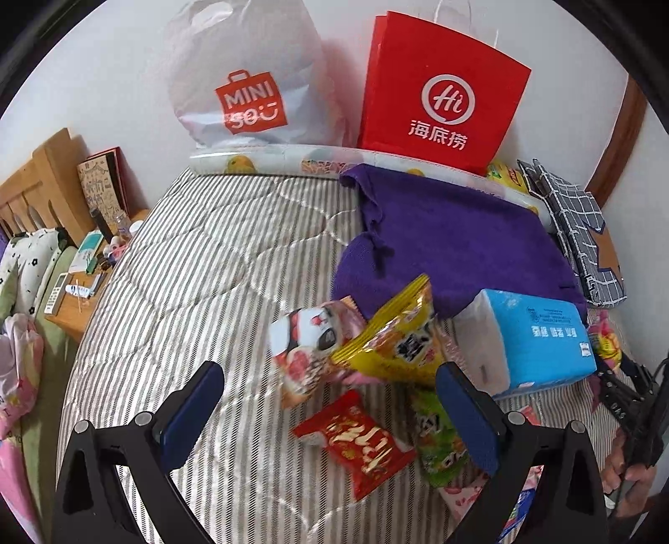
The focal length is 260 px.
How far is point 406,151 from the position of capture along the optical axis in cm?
35.7

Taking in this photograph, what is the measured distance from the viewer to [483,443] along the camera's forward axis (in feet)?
0.205

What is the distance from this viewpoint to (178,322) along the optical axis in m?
0.201

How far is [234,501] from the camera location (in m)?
0.124

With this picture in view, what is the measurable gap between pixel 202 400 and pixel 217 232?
234 millimetres

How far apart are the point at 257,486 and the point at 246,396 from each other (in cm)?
6.9

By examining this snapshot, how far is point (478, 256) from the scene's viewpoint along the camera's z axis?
286mm

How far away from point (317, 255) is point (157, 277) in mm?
174

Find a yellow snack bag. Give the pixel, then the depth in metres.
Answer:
(397, 339), 0.143 metres

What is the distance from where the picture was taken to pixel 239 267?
0.805ft

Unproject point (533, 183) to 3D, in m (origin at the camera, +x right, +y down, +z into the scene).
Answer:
(0.432, -0.229, 0.384)

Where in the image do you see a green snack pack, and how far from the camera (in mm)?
(435,439), 139 mm

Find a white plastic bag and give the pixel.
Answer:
(246, 79)

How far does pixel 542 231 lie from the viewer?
1.029ft

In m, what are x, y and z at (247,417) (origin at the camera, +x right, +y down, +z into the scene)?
(-0.060, 0.092, 0.164)

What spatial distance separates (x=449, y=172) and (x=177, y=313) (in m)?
0.394

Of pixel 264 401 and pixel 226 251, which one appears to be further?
pixel 226 251

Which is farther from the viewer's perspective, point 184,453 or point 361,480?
point 361,480

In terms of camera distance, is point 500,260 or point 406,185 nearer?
point 500,260

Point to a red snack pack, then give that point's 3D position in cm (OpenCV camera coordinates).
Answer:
(363, 443), at (2.1, 9.4, 13.8)

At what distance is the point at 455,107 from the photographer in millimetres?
278
